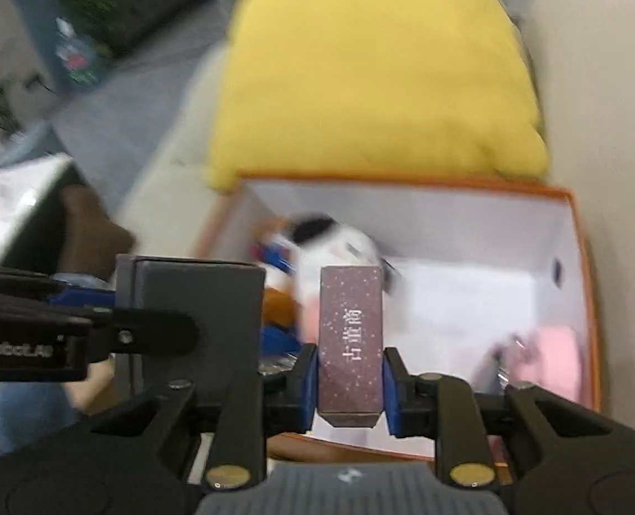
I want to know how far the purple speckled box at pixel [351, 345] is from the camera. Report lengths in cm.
13.4
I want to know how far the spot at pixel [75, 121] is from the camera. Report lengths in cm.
205.7
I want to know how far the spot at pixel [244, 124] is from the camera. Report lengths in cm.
51.7
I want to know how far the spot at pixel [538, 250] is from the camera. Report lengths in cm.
33.6
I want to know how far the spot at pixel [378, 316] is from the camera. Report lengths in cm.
13.7
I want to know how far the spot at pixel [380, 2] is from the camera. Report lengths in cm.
47.1
